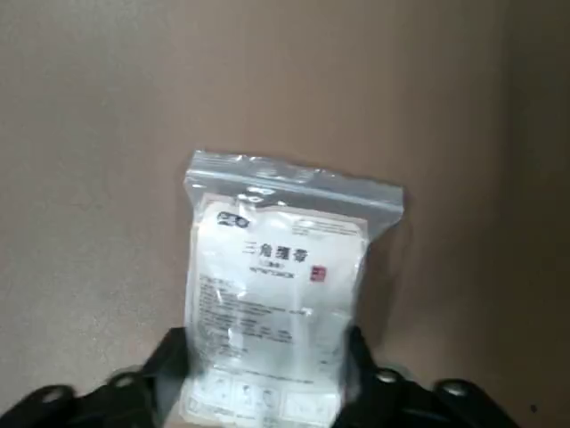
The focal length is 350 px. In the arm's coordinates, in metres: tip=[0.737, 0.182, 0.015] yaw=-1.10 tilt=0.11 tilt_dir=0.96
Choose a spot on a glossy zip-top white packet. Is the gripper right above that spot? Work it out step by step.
Glossy zip-top white packet: at (277, 303)
Where the gripper would land: (267, 336)
Offset right in the image ≈ 0.006 m
Offset up in the image ≈ 0.021 m
Image right, in the arm's axes = (cos(yaw), sin(yaw)) = (cos(-1.10), sin(-1.10)) = (0.454, -0.891)
Image up, in the arm's axes = (-sin(yaw), cos(yaw)) = (0.891, 0.454)
Move = offset right × image right + offset up × image up = 0.006 × (0.454, -0.891) + 0.021 × (0.891, 0.454) = (0.021, 0.004) m
New position = tip + move = (0.737, 0.182) + (0.021, 0.004) = (0.758, 0.186) m
Distance to move = √(0.021² + 0.004²) = 0.021 m
Lined up (within 0.02 m)? 0.021 ≥ 0.02, so no
